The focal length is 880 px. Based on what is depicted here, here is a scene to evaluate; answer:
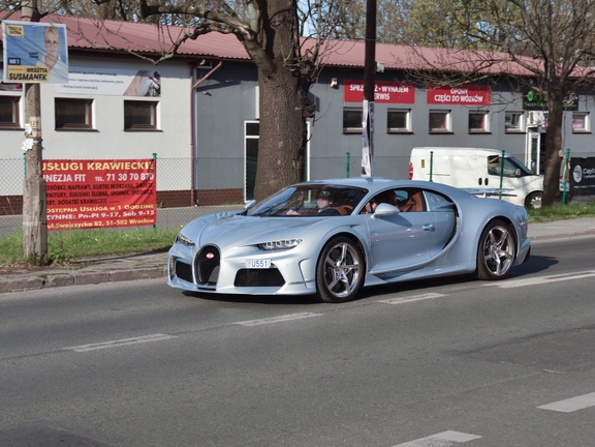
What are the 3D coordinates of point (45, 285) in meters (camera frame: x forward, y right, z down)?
(11.39, -3.24, 0.79)

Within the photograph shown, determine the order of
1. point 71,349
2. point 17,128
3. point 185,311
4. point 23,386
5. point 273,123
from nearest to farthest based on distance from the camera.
point 23,386
point 71,349
point 185,311
point 273,123
point 17,128

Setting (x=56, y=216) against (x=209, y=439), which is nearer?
(x=209, y=439)

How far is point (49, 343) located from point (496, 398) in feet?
13.2

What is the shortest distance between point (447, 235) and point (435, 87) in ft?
47.5

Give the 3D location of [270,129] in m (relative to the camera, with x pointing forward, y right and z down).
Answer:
(15.70, -0.49, -1.66)

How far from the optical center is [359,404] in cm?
578

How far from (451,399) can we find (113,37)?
22.2m

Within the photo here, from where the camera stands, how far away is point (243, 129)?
90.9ft

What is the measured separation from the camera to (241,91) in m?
27.5

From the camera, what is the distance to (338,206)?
395 inches

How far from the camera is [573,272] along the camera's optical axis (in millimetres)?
12312

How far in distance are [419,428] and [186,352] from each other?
270 cm

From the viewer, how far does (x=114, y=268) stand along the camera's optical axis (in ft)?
40.9

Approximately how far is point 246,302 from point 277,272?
80 cm

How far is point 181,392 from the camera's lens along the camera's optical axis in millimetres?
6073

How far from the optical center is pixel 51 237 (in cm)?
1533

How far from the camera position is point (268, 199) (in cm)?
1096

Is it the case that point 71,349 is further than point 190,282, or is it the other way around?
point 190,282

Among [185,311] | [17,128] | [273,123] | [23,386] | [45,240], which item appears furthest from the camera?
[17,128]

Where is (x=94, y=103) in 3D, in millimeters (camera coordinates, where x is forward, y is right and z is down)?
(24829, -5698, -3350)

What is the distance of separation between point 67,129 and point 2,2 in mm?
10586

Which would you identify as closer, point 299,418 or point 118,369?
point 299,418
